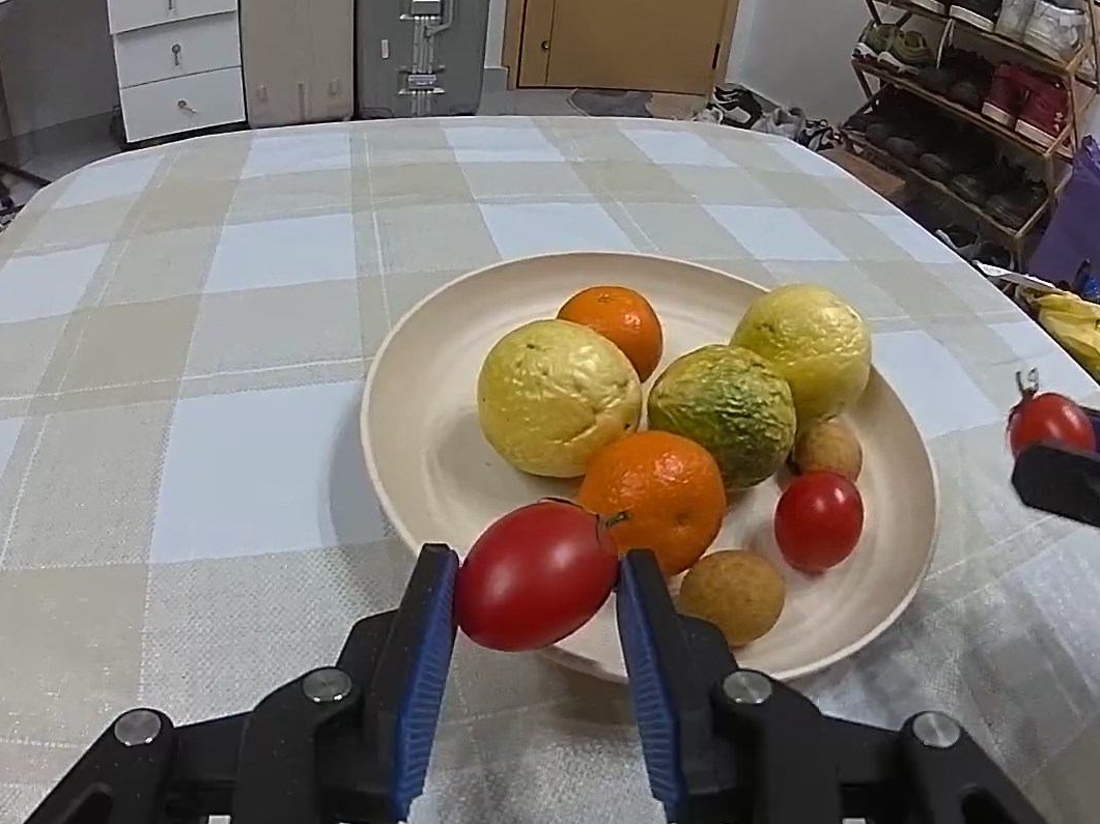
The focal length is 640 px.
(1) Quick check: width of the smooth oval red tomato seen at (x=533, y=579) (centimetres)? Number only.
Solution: 3.4
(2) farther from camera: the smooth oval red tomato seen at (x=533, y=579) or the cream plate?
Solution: cream plate
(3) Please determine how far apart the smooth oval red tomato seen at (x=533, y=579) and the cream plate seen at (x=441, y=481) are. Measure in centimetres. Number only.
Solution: 9.2
